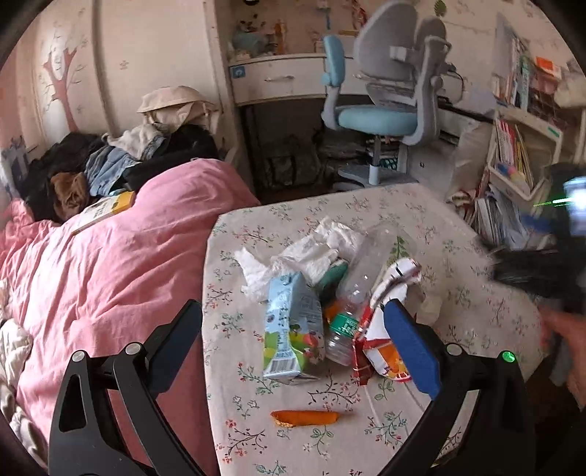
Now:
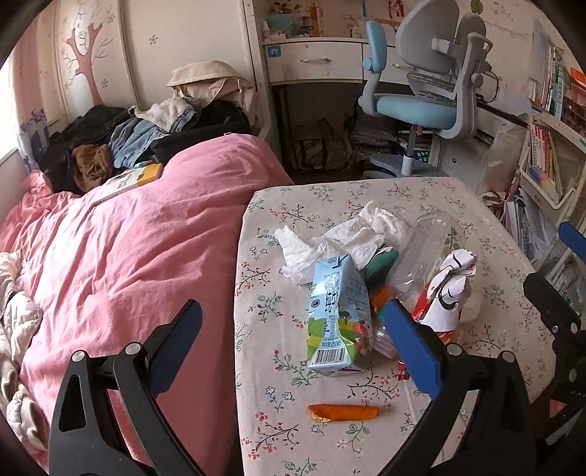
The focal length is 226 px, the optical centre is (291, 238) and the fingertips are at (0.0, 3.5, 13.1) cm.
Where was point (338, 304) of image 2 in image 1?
[289, 318]
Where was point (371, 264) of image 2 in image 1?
[324, 279]
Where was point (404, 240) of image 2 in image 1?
[358, 252]
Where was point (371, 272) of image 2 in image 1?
[322, 286]
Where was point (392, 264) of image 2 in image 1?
[341, 277]
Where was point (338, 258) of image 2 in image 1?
[289, 276]
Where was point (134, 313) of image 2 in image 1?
[114, 335]
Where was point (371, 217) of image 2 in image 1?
[327, 232]
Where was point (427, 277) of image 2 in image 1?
[372, 287]
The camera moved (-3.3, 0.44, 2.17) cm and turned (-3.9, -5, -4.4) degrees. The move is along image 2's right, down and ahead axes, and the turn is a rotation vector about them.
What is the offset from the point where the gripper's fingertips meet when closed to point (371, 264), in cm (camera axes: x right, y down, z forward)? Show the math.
In image 1: (324, 279)
Lens distortion: too large to triangulate
Estimated depth ~ 24.6 cm
Right of the camera ~ 9.2 cm
Down from the camera ~ 3.0 cm
Offset = (right, down, depth) - fingertips = (9.2, 3.0, 24.6) - (0.0, 3.5, 13.1) = (9.2, -0.5, 11.5) cm
Between the fingers? no
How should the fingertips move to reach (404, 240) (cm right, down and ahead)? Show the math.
In image 1: (358, 252)
Lens distortion: too large to triangulate
Estimated depth ~ 30.1 cm
Right of the camera ~ 16.4 cm
Down from the camera ~ 0.3 cm
Offset = (right, down, depth) - fingertips = (16.4, 0.3, 30.1) - (0.0, 3.5, 13.1) = (16.4, -3.2, 17.0) cm
Between the fingers? no
